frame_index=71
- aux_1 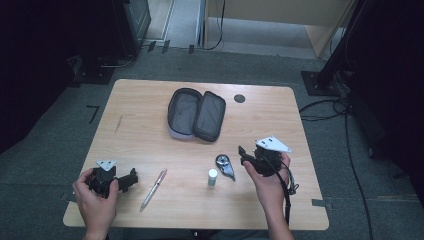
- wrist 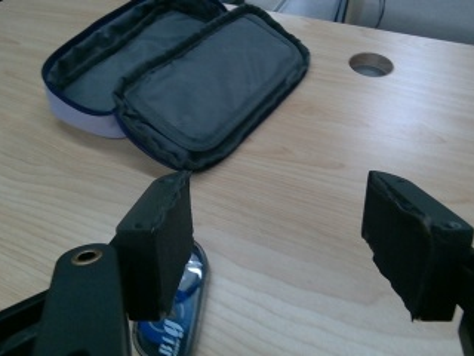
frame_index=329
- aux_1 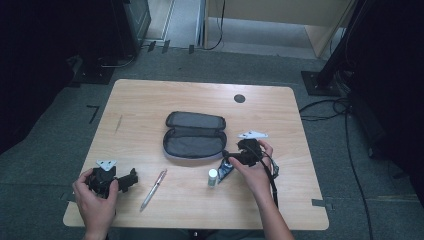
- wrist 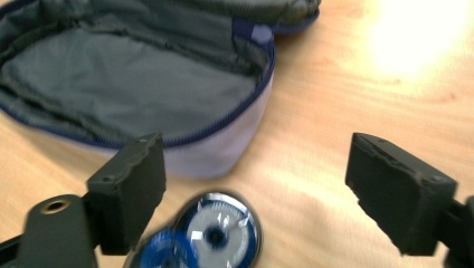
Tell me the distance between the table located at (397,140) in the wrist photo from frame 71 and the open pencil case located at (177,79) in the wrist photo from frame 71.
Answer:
0.204 m
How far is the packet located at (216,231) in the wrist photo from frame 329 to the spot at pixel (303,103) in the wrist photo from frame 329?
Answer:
0.101 m
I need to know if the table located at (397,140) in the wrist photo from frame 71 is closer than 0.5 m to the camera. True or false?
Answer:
true
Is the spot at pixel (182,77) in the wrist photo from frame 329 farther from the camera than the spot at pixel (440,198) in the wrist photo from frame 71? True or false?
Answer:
false
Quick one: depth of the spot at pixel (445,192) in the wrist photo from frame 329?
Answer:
0.062 m
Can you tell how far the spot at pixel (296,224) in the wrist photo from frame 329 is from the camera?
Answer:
0.134 m
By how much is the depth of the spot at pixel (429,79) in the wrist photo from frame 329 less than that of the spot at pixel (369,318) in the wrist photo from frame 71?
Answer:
0.028 m
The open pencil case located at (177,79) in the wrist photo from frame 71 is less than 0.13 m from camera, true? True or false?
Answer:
false
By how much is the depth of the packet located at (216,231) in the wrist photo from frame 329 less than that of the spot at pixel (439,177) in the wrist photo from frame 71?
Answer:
0.127 m
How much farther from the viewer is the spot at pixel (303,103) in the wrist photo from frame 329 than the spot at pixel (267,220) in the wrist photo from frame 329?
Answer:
0.030 m
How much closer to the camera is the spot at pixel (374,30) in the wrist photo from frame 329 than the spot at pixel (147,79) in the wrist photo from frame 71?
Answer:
0.088 m
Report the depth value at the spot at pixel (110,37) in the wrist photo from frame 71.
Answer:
0.363 m
